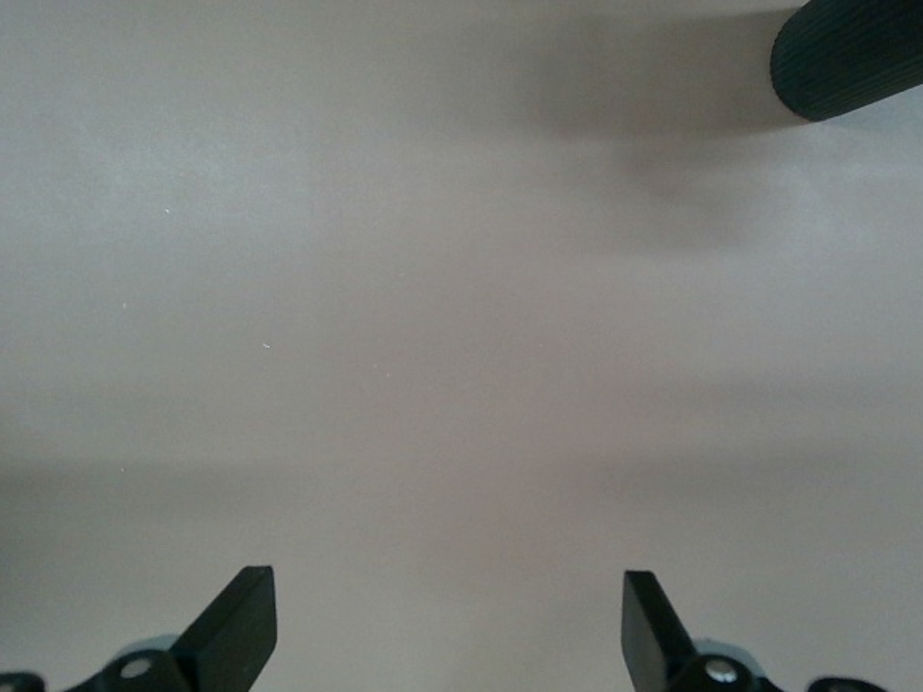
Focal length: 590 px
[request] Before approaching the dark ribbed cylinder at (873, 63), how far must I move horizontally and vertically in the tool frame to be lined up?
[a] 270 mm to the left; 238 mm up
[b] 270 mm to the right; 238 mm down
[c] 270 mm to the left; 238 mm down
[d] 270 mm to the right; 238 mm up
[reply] [d]
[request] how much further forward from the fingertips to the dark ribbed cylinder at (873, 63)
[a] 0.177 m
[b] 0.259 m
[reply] [b]
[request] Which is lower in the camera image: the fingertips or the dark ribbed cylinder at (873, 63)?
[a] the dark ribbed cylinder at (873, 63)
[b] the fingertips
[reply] [b]
